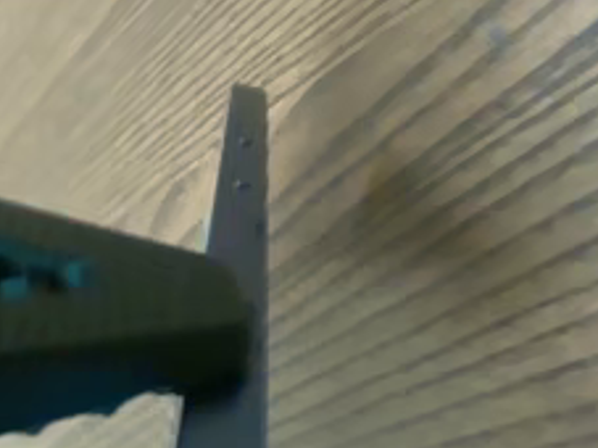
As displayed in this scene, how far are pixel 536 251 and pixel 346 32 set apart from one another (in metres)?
0.087

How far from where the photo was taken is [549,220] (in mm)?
186

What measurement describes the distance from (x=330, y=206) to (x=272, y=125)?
0.038m

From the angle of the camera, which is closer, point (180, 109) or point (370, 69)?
point (370, 69)

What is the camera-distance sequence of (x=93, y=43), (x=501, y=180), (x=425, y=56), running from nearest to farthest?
(x=501, y=180) < (x=425, y=56) < (x=93, y=43)

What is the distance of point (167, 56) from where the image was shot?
0.318 meters

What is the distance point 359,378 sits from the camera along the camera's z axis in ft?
0.748

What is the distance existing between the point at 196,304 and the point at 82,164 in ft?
1.019

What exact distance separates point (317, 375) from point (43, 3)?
0.266 m

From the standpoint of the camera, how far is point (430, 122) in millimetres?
214

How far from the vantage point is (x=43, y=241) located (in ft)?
0.242

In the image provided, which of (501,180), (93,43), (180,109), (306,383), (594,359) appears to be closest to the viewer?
(594,359)

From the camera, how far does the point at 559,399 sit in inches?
7.13

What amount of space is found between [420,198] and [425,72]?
0.103ft

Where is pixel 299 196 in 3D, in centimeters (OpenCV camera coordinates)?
(-0.1, -0.8, 25.2)

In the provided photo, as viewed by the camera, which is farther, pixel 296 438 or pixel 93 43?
pixel 93 43

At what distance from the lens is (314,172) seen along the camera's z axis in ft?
0.812

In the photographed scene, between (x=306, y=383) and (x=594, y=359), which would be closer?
(x=594, y=359)

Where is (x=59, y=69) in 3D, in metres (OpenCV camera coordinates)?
(-0.113, -0.073, 0.397)

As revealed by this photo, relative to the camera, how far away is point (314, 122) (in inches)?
9.75

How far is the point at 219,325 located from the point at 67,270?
0.014 metres

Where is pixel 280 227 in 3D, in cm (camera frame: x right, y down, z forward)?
(-0.6, 0.1, 25.8)

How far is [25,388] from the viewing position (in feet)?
0.201
